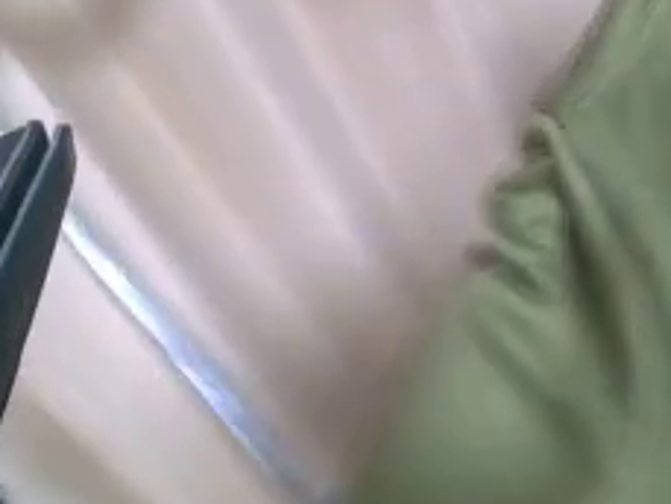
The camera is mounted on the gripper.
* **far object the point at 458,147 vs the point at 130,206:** The point at 458,147.
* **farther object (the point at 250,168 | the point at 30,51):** The point at 250,168.
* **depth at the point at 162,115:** 78.8 cm.
